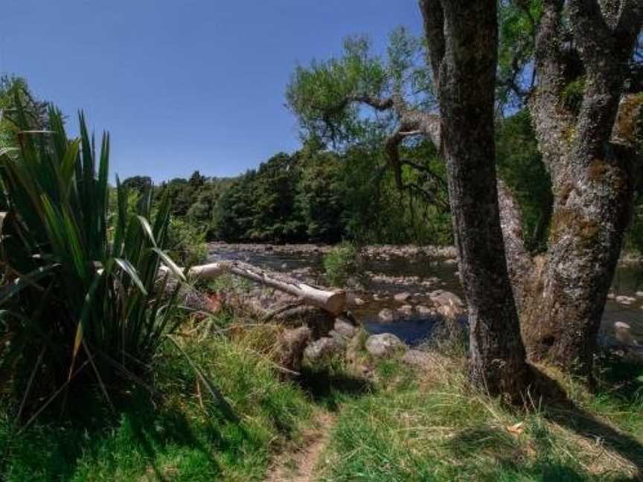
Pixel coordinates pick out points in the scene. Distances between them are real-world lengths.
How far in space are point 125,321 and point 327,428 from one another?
194 centimetres

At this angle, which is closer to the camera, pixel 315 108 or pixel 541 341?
pixel 541 341

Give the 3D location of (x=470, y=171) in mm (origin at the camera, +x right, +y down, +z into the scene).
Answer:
(1129, -526, 3566)

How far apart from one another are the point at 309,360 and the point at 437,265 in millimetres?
17125

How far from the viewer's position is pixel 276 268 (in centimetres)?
2338

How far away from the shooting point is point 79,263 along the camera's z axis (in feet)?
9.00

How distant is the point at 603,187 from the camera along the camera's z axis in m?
4.60

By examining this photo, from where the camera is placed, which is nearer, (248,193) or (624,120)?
(624,120)

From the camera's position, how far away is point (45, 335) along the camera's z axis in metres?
2.76

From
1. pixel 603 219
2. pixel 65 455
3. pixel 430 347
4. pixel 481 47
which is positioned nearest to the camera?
pixel 65 455

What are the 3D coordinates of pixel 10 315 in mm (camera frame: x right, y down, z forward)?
(-1835, 436, 2777)

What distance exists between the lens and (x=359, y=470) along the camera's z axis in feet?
9.70

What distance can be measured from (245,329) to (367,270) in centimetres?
1515

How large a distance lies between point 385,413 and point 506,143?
9789mm

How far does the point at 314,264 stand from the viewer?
2552 centimetres

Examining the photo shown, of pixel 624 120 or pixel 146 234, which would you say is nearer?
pixel 146 234

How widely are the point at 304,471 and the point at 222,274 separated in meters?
3.72

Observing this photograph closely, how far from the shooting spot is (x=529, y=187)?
12.4 meters

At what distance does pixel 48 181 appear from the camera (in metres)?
2.94

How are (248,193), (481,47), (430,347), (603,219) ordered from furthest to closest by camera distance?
(248,193) > (430,347) > (603,219) > (481,47)

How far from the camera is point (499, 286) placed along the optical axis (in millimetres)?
3803

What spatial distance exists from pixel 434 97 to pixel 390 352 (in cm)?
654

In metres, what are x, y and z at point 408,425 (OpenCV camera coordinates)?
(0.67, 1.40, 3.59)
